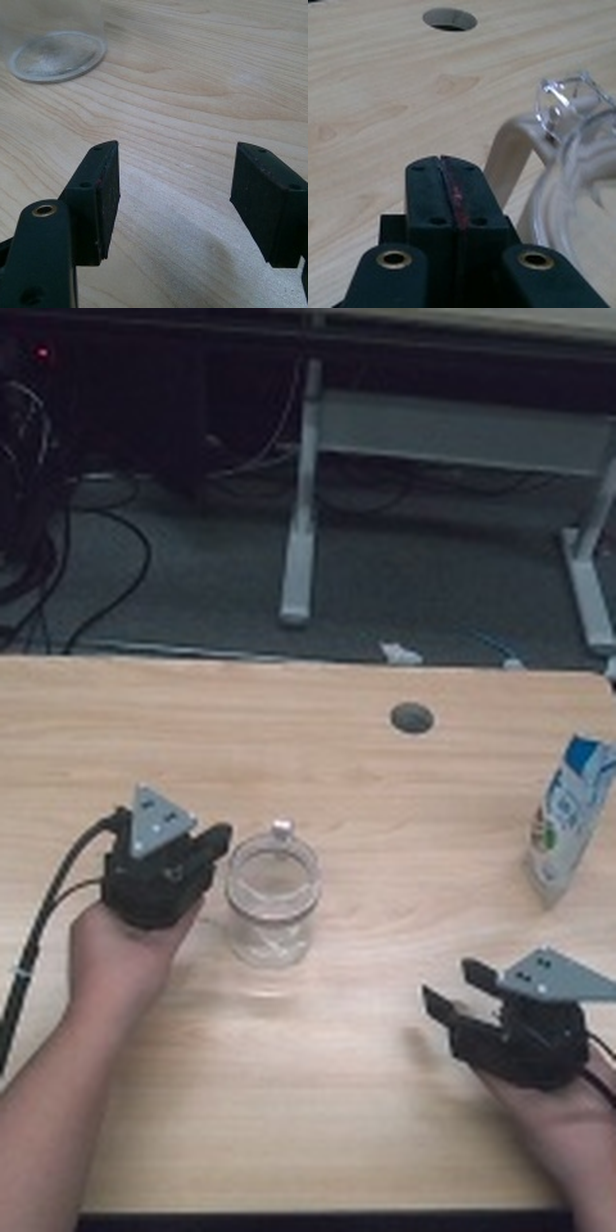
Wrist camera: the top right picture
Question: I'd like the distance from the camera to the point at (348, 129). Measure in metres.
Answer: Approximately 0.254 metres.

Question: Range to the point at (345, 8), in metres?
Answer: 0.378 metres, roughly.

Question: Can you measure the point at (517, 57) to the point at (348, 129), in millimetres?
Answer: Around 164 millimetres.

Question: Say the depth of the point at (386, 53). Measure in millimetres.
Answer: I'd estimate 328 millimetres.

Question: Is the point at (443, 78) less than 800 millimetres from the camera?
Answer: yes

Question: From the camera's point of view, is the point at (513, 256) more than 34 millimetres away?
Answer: yes

